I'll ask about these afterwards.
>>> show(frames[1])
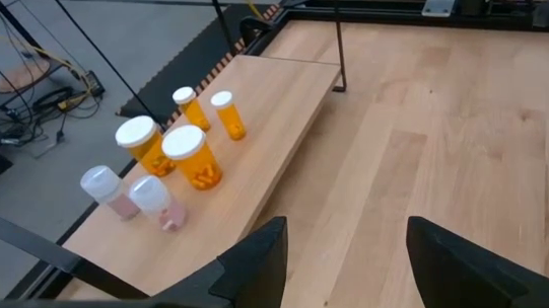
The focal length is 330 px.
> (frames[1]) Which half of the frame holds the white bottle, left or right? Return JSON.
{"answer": "left"}
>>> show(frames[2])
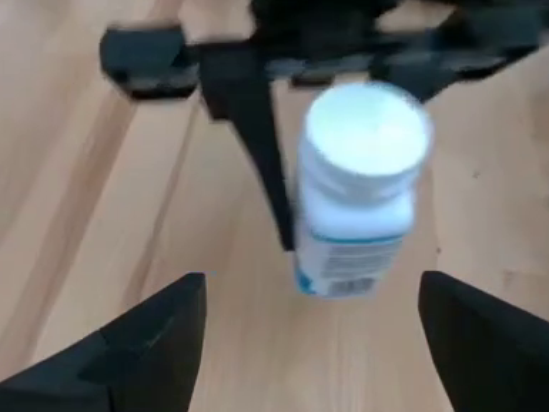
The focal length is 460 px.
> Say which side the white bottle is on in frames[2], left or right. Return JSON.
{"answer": "right"}
